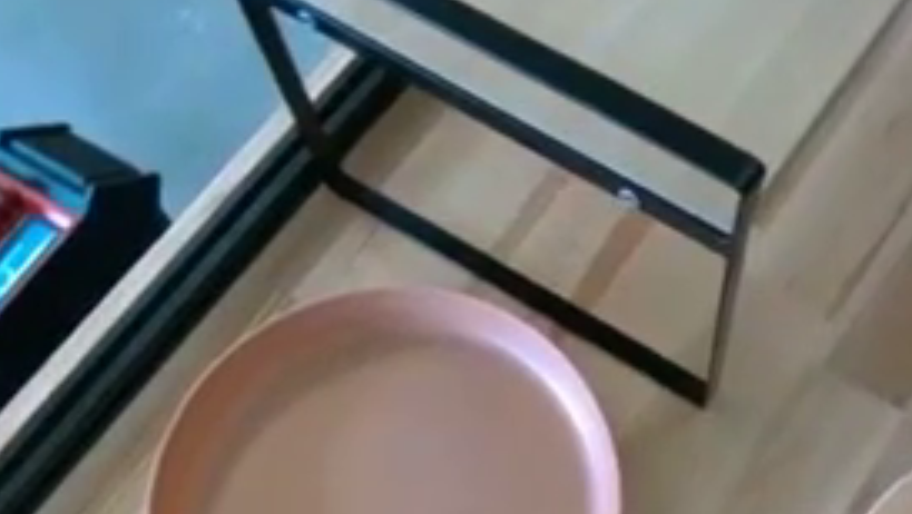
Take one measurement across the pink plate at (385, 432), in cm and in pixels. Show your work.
Actual size ≈ 18.7 cm
Opposite edges: (147, 504), (617, 487)
Size in pixels = √((617 − 147)² + (504 − 487)²) = 470 px
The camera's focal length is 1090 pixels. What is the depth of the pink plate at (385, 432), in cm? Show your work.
Depth = focal length × actual size / size in pixels = 1090 × 18.7 / 470 = 43.4 cm
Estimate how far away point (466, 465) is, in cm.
44.5
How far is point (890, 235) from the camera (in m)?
0.479
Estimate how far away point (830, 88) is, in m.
0.332
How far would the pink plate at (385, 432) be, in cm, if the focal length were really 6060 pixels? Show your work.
Depth = focal length × actual size / size in pixels = 6060 × 18.7 / 470 = 241.1 cm
